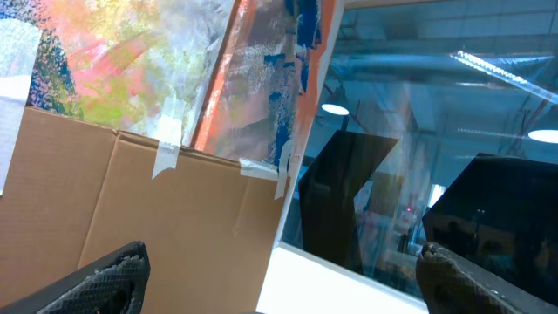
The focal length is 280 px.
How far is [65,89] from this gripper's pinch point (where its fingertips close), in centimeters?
47.4

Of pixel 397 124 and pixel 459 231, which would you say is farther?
pixel 397 124

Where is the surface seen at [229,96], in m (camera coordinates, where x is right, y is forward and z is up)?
(-0.125, 0.689, 0.149)

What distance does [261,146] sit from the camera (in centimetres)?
82.2

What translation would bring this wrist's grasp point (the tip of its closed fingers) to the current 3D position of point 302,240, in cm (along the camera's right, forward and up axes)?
(7.2, 86.4, -24.6)

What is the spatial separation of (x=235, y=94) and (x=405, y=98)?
1.719ft

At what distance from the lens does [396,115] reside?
87.5 cm

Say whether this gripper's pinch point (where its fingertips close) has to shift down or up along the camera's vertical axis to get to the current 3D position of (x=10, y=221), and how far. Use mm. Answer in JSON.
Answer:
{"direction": "down", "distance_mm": 55}

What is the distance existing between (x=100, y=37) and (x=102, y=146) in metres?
0.172

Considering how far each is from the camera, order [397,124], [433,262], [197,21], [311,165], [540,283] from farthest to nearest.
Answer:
[311,165] → [397,124] → [540,283] → [197,21] → [433,262]

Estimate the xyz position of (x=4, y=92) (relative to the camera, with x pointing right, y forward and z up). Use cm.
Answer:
(-35.9, 36.5, 8.4)

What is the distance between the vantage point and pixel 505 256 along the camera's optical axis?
696mm

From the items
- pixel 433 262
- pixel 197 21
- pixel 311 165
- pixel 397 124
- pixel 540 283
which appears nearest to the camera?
pixel 433 262

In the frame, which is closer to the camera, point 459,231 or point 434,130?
point 459,231

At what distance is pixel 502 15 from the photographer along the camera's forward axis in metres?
0.771

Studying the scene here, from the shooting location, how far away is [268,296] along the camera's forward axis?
0.941 metres

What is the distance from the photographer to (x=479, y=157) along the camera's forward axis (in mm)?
754

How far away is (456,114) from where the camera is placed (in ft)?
2.608

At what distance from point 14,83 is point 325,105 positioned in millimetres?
818

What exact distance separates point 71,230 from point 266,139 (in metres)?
0.510

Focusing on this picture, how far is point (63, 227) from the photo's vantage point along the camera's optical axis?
0.439m

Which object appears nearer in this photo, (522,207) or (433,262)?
(433,262)

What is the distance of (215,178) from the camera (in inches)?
27.06

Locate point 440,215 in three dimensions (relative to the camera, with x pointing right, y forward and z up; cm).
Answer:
(44.1, 77.7, -16.1)

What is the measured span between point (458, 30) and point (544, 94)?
28.1 cm

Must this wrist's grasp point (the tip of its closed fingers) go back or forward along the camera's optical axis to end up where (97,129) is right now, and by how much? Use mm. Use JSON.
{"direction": "forward", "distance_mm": 359}

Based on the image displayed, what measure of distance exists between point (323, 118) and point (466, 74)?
17.33 inches
